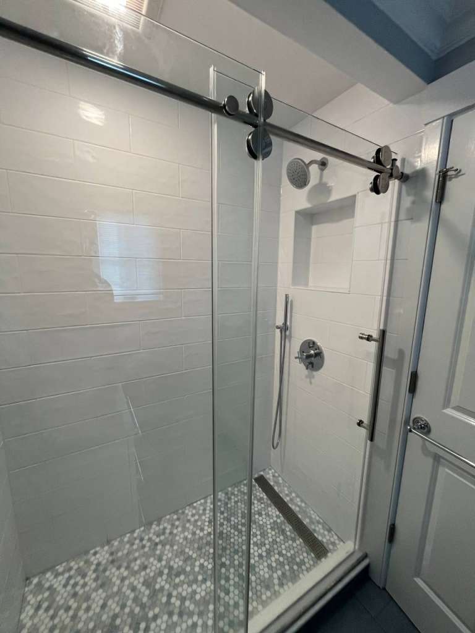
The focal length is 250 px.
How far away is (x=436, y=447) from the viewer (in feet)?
3.22

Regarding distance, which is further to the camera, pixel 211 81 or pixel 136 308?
pixel 136 308

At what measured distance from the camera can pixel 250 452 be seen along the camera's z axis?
0.99 metres

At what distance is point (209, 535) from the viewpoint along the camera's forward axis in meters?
1.47

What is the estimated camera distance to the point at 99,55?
1.97ft

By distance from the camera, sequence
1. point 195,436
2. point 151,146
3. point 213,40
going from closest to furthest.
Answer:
point 213,40 < point 151,146 < point 195,436

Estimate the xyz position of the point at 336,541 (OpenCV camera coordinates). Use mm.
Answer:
(552, 1263, 1418)

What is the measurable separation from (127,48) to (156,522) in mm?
2257

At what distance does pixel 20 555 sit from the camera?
119cm

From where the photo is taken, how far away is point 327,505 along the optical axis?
153cm

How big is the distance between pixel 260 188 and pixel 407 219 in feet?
2.00

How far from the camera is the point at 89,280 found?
3.83 ft

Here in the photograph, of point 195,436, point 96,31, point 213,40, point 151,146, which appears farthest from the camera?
point 195,436

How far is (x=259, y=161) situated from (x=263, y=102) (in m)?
0.16

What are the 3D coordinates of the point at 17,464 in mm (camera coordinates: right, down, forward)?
(-1009, 678, 1159)

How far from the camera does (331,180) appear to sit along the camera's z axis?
4.26 ft

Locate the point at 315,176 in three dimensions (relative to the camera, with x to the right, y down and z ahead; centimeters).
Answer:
(41, -74, 135)

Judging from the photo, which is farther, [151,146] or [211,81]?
[151,146]

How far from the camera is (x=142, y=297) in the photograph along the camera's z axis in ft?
4.27

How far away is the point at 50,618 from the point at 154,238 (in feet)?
5.76

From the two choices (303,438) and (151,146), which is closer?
(151,146)

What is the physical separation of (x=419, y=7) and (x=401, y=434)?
155cm

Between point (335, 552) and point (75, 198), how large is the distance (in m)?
2.15
